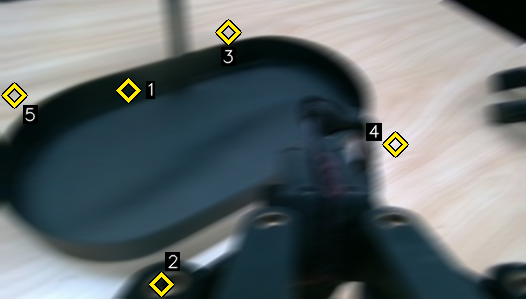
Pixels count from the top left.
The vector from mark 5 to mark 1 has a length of 10.1cm.
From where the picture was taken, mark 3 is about 39.7cm away.
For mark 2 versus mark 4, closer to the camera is mark 2.
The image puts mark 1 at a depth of 29.4cm.
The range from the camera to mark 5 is 29.6cm.
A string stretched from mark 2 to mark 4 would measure 28.4cm.
